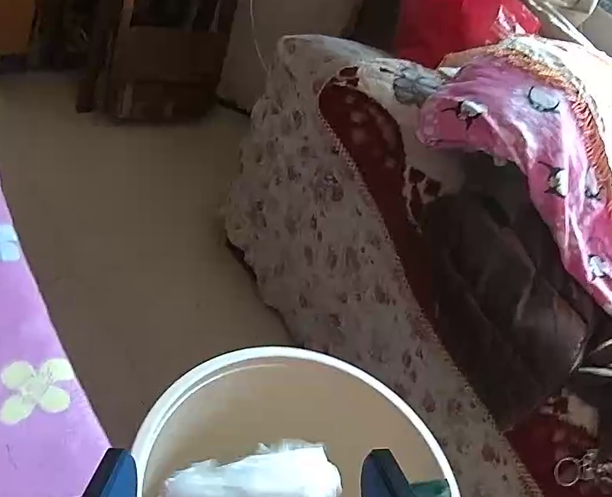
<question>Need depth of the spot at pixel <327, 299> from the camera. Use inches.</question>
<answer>about 30.5 inches</answer>
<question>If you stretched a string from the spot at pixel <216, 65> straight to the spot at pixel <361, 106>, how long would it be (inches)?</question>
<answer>about 33.9 inches</answer>
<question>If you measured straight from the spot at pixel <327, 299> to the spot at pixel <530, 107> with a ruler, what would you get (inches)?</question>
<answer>about 17.5 inches</answer>
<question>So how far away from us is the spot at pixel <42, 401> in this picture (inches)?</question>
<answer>about 6.7 inches</answer>
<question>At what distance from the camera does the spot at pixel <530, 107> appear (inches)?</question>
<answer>about 20.1 inches</answer>
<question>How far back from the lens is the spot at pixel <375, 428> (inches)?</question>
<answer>about 15.3 inches</answer>
